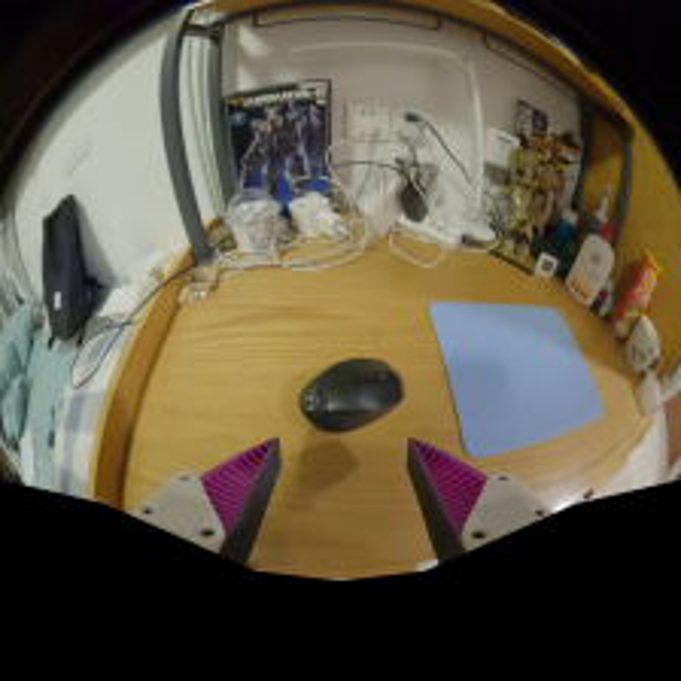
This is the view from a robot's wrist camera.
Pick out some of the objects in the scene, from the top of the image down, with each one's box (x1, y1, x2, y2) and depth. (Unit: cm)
Gundam model box: [225, 79, 331, 213]; 36.0 cm
white wall socket: [347, 103, 392, 143]; 39.6 cm
white power adapter: [359, 176, 404, 237]; 40.8 cm
white power adapter: [289, 192, 331, 237]; 42.3 cm
white power strip: [398, 216, 462, 249]; 41.5 cm
blue mouse pad: [429, 304, 602, 459]; 27.4 cm
black computer mouse: [301, 359, 404, 432]; 23.4 cm

